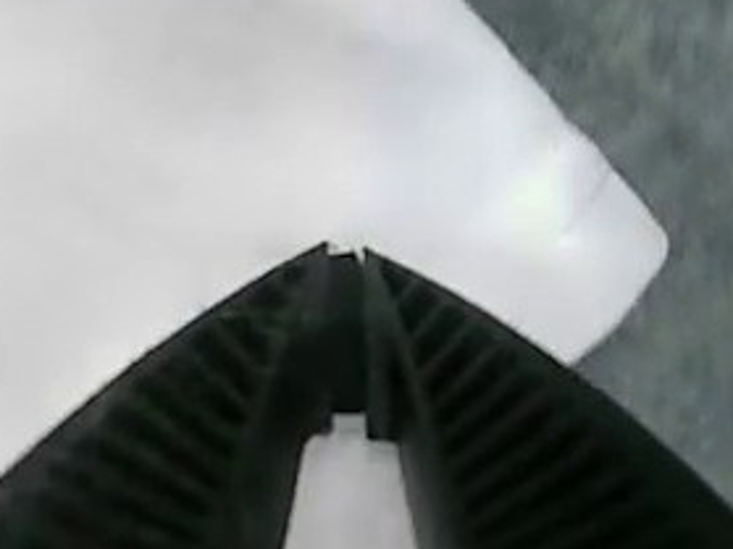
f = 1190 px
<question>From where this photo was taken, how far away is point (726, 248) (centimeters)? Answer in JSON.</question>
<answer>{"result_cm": 16.7}</answer>
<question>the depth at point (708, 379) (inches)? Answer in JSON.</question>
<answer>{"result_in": 6.8}</answer>
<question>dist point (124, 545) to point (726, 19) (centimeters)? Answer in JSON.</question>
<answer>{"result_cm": 10.7}</answer>
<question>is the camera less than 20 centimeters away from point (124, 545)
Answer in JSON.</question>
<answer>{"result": true}</answer>
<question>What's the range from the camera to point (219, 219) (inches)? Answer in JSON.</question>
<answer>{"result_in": 6.2}</answer>
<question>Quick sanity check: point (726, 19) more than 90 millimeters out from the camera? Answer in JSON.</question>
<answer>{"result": true}</answer>
